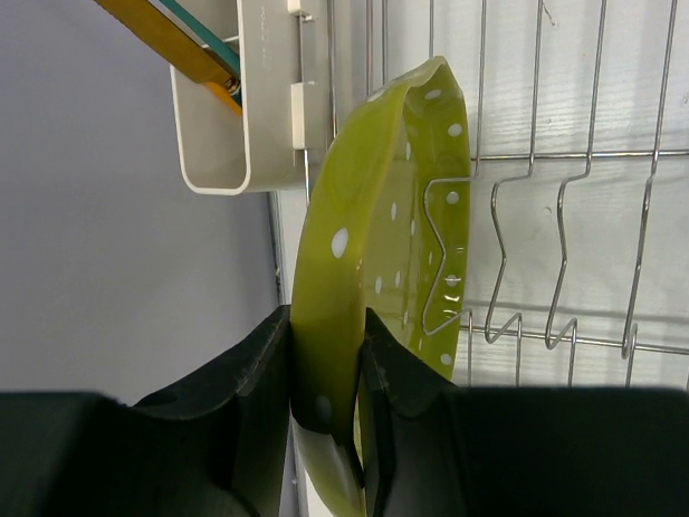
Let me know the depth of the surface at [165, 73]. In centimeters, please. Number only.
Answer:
27.4
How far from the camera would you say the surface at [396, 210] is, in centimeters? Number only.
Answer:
19.8
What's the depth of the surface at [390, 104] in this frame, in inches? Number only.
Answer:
4.9
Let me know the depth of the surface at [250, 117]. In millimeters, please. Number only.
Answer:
177
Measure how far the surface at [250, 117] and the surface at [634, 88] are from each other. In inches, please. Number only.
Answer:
8.5
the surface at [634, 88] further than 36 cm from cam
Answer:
no
